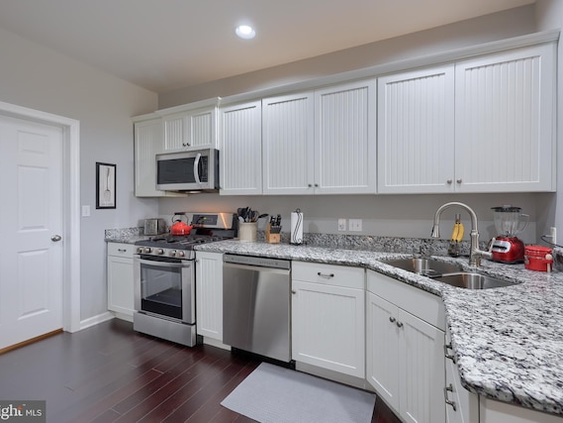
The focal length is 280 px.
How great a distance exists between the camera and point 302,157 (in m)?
2.50

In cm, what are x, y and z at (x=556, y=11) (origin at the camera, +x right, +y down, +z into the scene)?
(172, -125, 166)

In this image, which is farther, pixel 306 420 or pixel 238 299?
pixel 238 299

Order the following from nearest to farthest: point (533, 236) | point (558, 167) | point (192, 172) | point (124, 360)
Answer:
point (558, 167) → point (533, 236) → point (124, 360) → point (192, 172)

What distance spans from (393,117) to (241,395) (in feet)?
7.58

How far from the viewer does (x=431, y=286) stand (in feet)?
4.34

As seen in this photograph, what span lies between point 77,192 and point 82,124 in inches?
28.8

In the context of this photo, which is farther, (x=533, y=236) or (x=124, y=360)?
(x=124, y=360)

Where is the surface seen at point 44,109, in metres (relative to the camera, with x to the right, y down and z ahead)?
(-2.26, -0.97, 2.77)

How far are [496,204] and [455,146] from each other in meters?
0.61

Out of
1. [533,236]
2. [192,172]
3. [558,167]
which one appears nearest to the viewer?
[558,167]

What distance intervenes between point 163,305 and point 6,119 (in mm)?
2184

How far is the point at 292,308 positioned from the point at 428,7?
98.4 inches

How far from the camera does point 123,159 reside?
3.46m

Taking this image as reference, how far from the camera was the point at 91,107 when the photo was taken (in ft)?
10.3

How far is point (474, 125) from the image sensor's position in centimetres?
185

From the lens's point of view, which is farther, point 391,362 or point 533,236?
point 533,236

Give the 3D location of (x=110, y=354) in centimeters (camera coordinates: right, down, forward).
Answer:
(-150, 126, 253)

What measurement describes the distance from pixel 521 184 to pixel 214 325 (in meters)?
2.59

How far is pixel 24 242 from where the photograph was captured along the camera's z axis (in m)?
2.73

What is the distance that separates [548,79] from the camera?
1651 mm

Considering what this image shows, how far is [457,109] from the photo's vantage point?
6.22 feet

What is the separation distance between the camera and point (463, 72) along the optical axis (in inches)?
73.7
